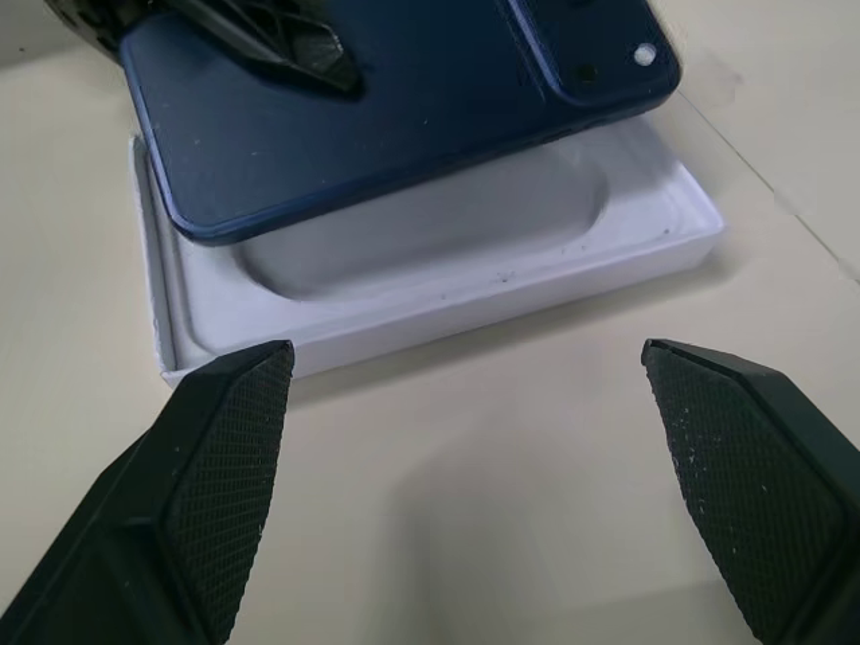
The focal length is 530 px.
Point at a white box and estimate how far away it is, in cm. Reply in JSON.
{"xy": [595, 211], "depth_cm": 18.8}
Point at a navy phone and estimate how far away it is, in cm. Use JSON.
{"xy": [515, 77], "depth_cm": 15.6}
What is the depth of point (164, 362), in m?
0.14
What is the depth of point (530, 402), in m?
0.16
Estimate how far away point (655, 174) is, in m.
0.19
